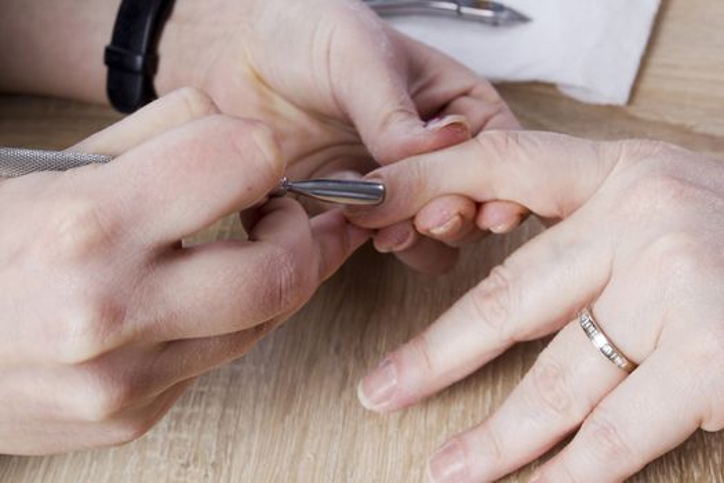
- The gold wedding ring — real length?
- 0.7 in
